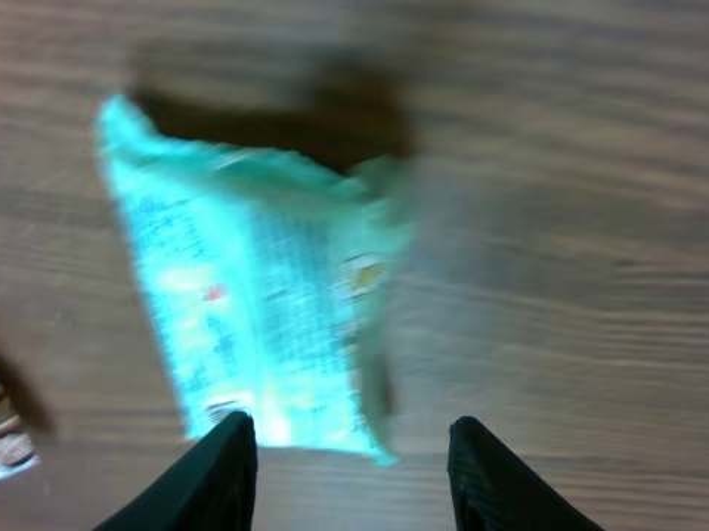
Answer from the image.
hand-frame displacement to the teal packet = Left 2.1 centimeters, then up 3.0 centimeters, then forward 3.2 centimeters
